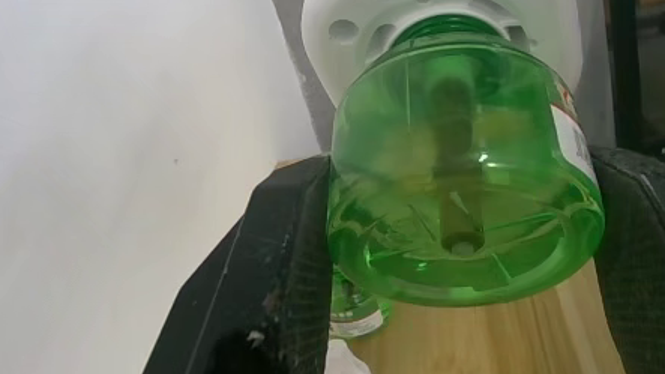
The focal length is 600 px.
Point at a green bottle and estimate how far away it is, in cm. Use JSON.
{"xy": [464, 194], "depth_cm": 8.1}
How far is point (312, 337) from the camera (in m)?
0.076
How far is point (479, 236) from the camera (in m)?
0.086
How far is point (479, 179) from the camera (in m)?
0.079
